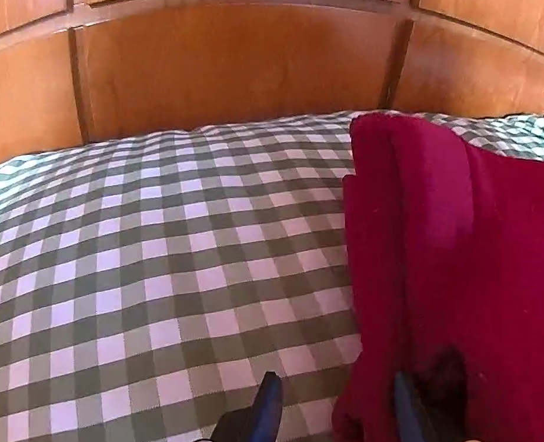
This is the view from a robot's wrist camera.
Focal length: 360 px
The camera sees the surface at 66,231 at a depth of 22.3 cm.
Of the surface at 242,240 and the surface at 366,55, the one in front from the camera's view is the surface at 242,240.
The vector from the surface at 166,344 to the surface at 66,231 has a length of 12.3 cm.
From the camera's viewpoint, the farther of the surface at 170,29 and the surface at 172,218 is the surface at 170,29.
